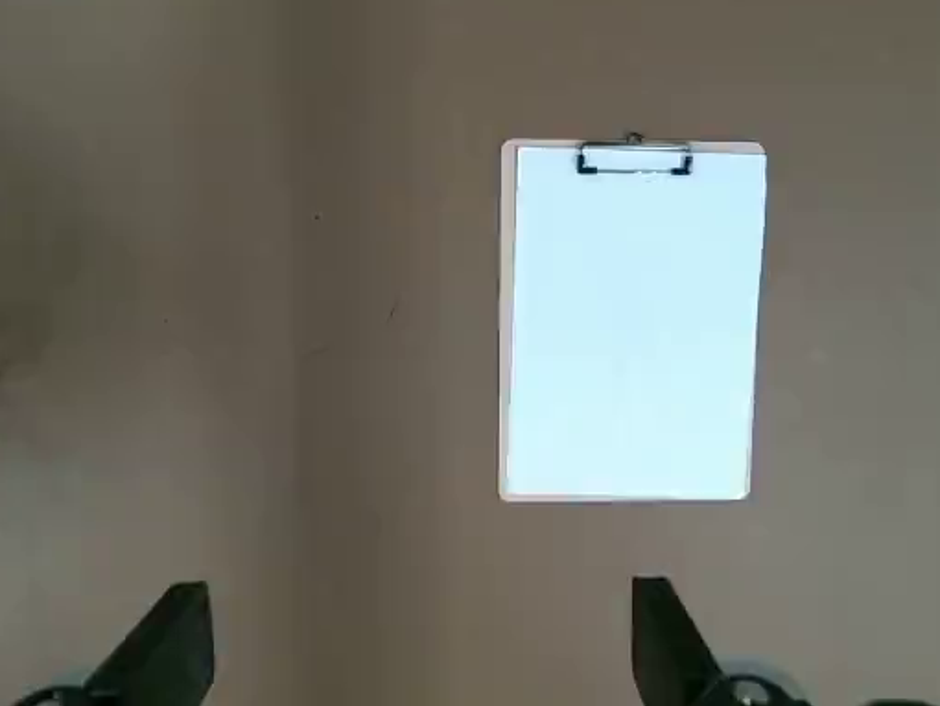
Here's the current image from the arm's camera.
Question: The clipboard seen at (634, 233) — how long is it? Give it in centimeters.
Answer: 31.4

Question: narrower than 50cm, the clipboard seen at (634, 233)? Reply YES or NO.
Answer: YES.

